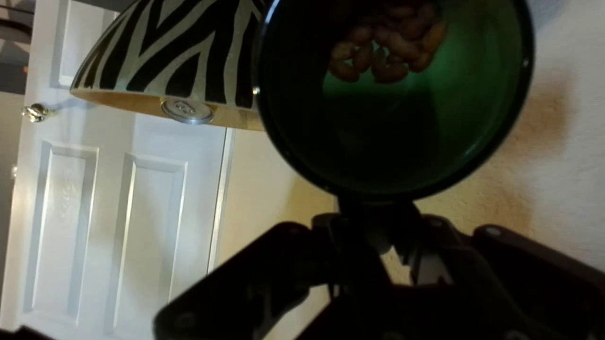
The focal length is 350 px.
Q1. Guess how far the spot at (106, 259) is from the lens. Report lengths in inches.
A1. about 42.1 inches

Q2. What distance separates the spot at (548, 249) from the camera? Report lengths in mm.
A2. about 113 millimeters

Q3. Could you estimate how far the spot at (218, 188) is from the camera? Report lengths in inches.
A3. about 40.0 inches

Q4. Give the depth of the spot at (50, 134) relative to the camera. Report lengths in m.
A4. about 1.158 meters

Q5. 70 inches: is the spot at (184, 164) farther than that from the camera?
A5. no

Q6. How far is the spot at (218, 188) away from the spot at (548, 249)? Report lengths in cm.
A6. about 96.2 centimeters

